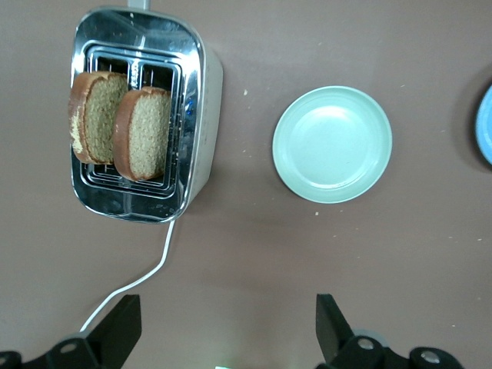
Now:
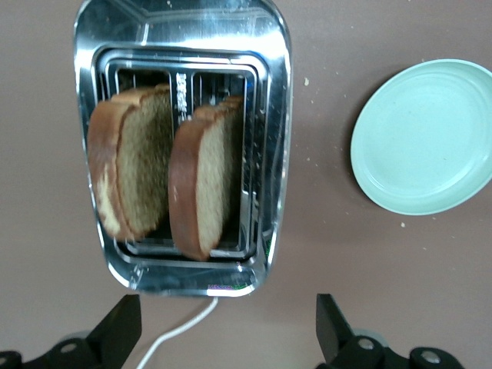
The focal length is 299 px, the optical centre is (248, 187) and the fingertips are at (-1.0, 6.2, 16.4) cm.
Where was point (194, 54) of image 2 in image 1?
[144, 53]
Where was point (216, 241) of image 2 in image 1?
[146, 175]
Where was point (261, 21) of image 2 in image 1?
[184, 39]
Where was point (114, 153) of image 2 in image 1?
[84, 99]
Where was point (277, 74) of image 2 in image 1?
[192, 71]
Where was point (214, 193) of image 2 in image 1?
[147, 140]
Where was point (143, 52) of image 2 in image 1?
[114, 49]
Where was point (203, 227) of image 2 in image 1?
[134, 156]
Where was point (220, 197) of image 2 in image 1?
[153, 147]
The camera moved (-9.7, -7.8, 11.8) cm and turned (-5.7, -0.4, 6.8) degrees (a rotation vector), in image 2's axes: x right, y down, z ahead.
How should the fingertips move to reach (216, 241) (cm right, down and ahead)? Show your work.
In image 1: (146, 175)
Lens distortion: small
With the camera's turn undone = (146, 175) rotated by (5.7, 0.4, -6.8) degrees = (145, 157)
Shift in y = 157 - 241 = -84 px
Pixels from centre = 157 - 187 = -30 px
Depth = (focal length * move down - pixels from centre * move ahead) / shift = (299 * (-7.8) - (-30) * 11.8) / (-84) = (-2332.2 - (-354)) / (-84) = -1978.2 / (-84) = 23.6 cm
Right of the camera = (x - centre x) * depth / focal length = (216 - 248) * 23.6 / 299 = -2.5 cm
Down from the camera = (y - centre y) * depth / focal length = (241 - 187) * 23.6 / 299 = 4.3 cm
From the fingertips = (right, down, depth) - fingertips = (-2.5, 4.3, 23.6) - (-1.0, 6.2, 16.4) = (-1.5, -1.9, 7.2) cm
Between the fingers? no
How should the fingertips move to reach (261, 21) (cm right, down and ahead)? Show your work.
In image 1: (184, 39)
Lens distortion: small
With the camera's turn undone = (184, 39) rotated by (5.7, 0.4, -6.8) degrees = (163, 10)
Shift in x = 163 - 261 = -98 px
Pixels from centre = 163 - 248 = -85 px
Depth = (focal length * move right - pixels from centre * move ahead) / shift = (299 * (-9.7) - (-85) * 11.8) / (-98) = (-2900.3 - (-1003)) / (-98) = -1897.3 / (-98) = 19.4 cm
Right of the camera = (x - centre x) * depth / focal length = (261 - 248) * 19.4 / 299 = 0.8 cm
Down from the camera = (y - centre y) * depth / focal length = (21 - 187) * 19.4 / 299 = -10.8 cm
From the fingertips = (right, down, depth) - fingertips = (0.8, -10.8, 19.4) - (-1.0, 6.2, 16.4) = (1.8, -17.0, 3.0) cm
Between the fingers? no
